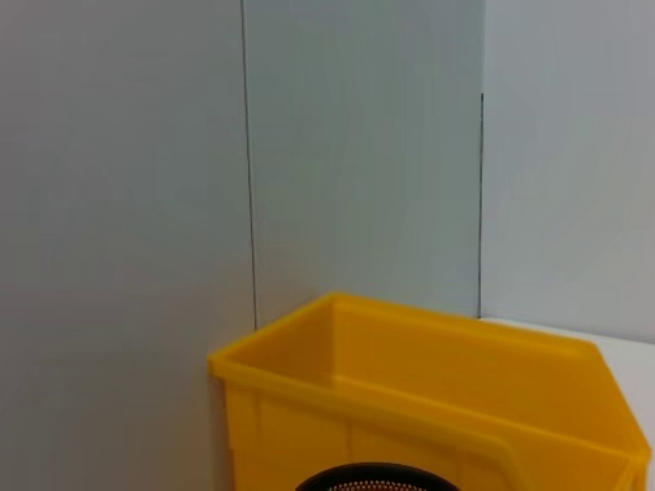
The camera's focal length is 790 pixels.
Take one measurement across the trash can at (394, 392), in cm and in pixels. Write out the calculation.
Actual span ≈ 22.9 cm
Opposite edges: (222, 392), (621, 392)
Apparent span = 621 - 222 = 399 px
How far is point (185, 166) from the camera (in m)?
0.430
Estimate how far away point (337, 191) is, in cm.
57.3
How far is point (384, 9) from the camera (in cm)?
60.7
